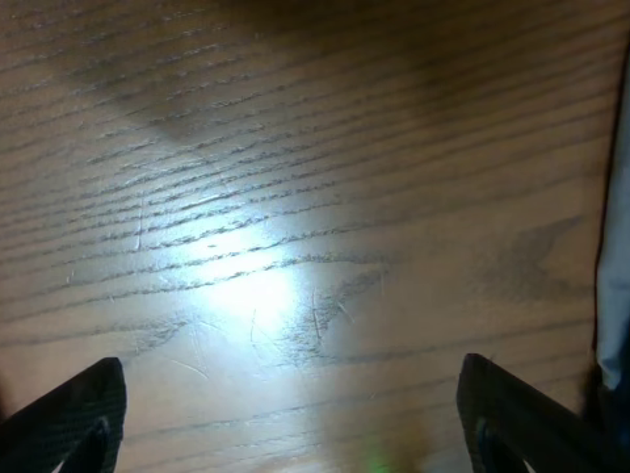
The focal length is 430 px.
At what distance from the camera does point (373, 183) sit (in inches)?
6.05

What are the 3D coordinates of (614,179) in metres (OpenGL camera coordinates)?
(0.110, 0.021, -0.163)

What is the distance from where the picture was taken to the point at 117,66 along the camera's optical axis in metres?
0.124

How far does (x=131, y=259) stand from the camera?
15.3 centimetres

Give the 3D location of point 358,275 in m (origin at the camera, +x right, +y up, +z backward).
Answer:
(0.017, -0.015, -0.171)

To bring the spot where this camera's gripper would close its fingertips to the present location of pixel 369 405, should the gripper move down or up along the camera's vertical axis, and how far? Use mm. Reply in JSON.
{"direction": "down", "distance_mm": 46}

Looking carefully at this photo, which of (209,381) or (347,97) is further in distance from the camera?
(209,381)

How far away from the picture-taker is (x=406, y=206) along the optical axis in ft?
0.524

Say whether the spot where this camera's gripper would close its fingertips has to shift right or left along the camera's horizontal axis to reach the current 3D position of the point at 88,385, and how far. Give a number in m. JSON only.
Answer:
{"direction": "left", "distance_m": 0.036}

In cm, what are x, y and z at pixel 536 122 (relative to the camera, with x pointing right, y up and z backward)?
(7.7, 4.0, -15.2)

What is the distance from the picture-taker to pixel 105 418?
82mm

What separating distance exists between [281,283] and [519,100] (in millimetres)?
106

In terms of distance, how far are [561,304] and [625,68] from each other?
0.318 feet

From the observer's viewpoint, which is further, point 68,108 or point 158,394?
point 158,394

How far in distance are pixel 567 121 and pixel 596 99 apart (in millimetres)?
11

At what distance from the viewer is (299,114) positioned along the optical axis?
0.139 meters

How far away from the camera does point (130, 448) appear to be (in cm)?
19.8

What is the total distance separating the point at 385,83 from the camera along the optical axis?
0.138 metres

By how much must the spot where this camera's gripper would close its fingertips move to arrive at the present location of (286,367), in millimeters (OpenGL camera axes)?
(-7, -23, -93)

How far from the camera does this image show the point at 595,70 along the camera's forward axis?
147 mm

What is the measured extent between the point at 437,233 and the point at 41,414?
5.51 inches

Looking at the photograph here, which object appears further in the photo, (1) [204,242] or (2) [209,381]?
(2) [209,381]

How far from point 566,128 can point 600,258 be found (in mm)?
62

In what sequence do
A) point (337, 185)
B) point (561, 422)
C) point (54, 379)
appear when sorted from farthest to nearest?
point (54, 379)
point (337, 185)
point (561, 422)

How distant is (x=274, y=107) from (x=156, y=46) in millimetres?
39

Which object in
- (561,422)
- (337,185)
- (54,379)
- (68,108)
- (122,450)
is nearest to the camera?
(561,422)

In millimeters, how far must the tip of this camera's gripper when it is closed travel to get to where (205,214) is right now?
76
